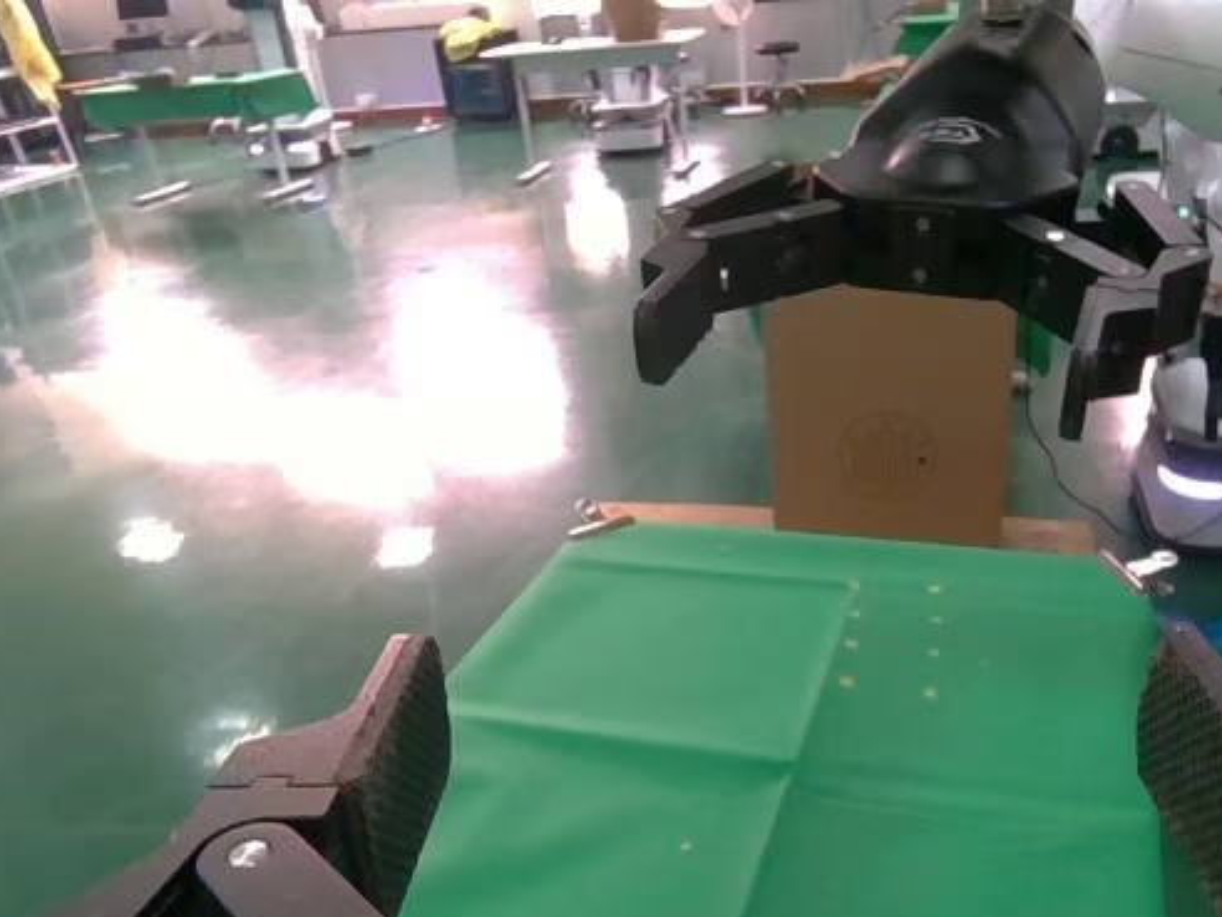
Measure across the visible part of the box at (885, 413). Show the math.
Physical size ≈ 42.1 cm
Edges: (771, 405), (1009, 423)
Size in pixels = √((1009 − 771)² + (423 − 405)²) = 239 px
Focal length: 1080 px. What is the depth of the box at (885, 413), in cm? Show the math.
Distance = focal length × physical size / size in pixels = 1080 × 42.1 / 239 = 190.2 cm
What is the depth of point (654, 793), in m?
0.819
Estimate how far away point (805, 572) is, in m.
1.079
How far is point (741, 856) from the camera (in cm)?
76.6
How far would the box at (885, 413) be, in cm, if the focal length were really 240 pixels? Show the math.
Distance = focal length × physical size / size in pixels = 240 × 42.1 / 239 = 42.3 cm
